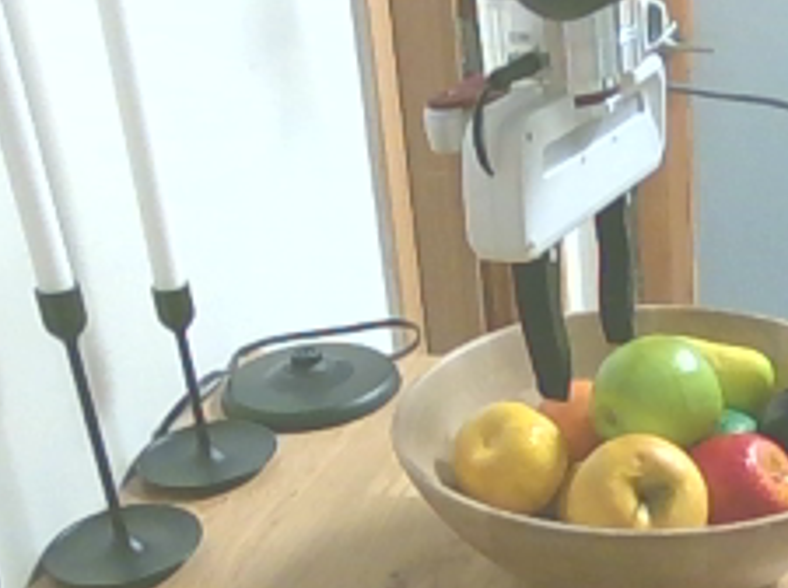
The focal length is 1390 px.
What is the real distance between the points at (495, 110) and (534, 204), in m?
0.051
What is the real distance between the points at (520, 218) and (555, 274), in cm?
6.3
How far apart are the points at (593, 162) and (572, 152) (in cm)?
2.5
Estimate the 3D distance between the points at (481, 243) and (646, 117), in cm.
17.2
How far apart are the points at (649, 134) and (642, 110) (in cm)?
1.8
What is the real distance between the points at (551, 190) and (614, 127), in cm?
8.6
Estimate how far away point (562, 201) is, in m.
0.745
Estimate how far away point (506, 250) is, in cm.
71.8
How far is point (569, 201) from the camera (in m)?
0.752
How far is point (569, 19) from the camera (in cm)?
61.6
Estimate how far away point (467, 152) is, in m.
0.707
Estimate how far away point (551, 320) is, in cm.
77.8
